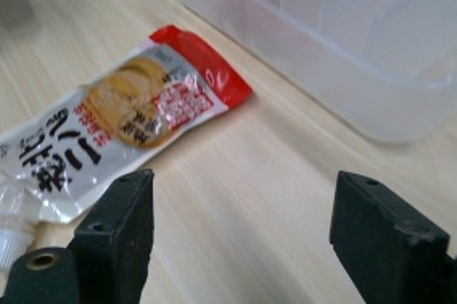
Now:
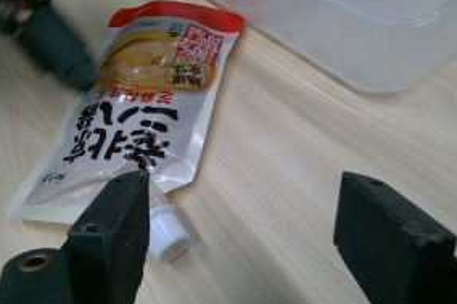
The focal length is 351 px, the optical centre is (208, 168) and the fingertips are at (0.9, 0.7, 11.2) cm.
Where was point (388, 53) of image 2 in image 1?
[400, 110]
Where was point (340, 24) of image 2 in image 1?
[351, 76]
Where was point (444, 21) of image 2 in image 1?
out of view
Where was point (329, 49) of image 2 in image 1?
[340, 95]
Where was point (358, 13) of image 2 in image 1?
[369, 69]
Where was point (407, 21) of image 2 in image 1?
[419, 81]
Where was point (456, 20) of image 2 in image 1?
out of view
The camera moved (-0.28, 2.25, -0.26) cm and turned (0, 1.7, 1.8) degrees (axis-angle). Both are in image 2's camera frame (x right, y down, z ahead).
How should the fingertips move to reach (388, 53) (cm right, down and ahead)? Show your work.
Same point in image 1: (400, 110)
Lens distortion: small
Corrected for the turn = (400, 110) rotated by (0, -1.7, -1.8) degrees = (385, 105)
Parallax in y = 105 − 53 = 52 px
Pixels from centre = 105 − 168 = -63 px
Depth = (focal length × move down − pixels from centre × move ahead) ÷ parallax = (351 × 2.25 − (-63) × (-0.26)) ÷ 52 = (789.75 − 16.38) ÷ 52 = 773.37 ÷ 52 = 14.9 cm
Right of the camera = (x − centre x) × depth ÷ focal length = (388 − 208) × 14.9 ÷ 351 = 7.6 cm
Down from the camera = (y − centre y) × depth ÷ focal length = (53 − 168) × 14.9 ÷ 351 = -4.9 cm
Offset = (right, down, depth) − fingertips = (7.6, -4.9, 14.9) − (0.9, 0.7, 11.2) = (6.7, -5.6, 3.7) cm
If I closed now, would that point be between the fingertips? no
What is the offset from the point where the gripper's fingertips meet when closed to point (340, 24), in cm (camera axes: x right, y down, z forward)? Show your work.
Same point in image 1: (351, 76)
Lens distortion: small
Corrected for the turn = (351, 76) rotated by (0, -1.7, -1.8) degrees = (336, 73)
Parallax in y = 73 − 24 = 49 px
Pixels from centre = 73 − 168 = -95 px
Depth = (focal length × move down − pixels from centre × move ahead) ÷ parallax = (351 × 2.25 − (-95) × (-0.26)) ÷ 49 = (789.75 − 24.7) ÷ 49 = 765.05 ÷ 49 = 15.6 cm
Right of the camera = (x − centre x) × depth ÷ focal length = (340 − 208) × 15.6 ÷ 351 = 5.9 cm
Down from the camera = (y − centre y) × depth ÷ focal length = (24 − 168) × 15.6 ÷ 351 = -6.4 cm
Offset = (right, down, depth) − fingertips = (5.9, -6.4, 15.6) − (0.9, 0.7, 11.2) = (5.0, -7.1, 4.4) cm
If I closed now, would that point be between the fingertips? no
